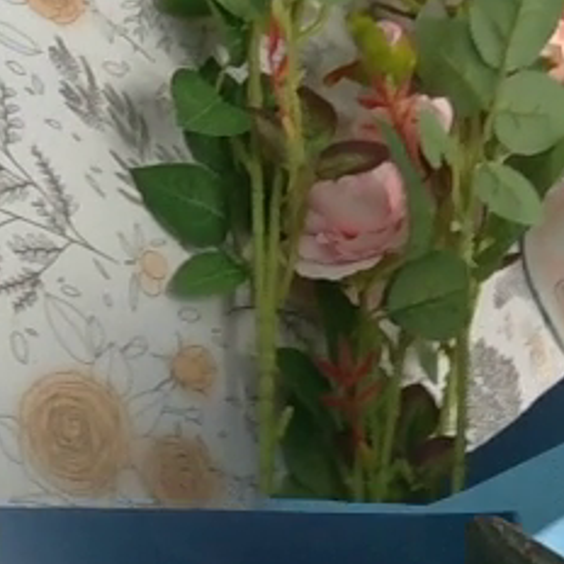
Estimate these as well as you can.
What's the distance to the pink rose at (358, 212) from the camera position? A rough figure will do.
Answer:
34 cm
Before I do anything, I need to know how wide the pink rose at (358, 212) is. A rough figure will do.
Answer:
4 cm
